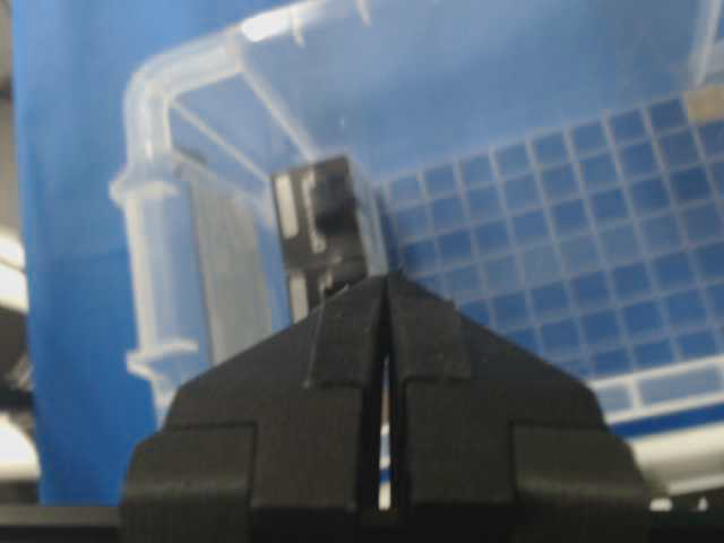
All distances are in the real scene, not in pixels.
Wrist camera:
- est. distance the spot at (163, 266) to the spot at (132, 434): 16.6cm
- the spot at (436, 153) distance from the spot at (147, 183): 18.0cm
- direct distance the spot at (402, 167)–the spot at (682, 80): 16.0cm
- the spot at (402, 167) camera range: 43.5cm
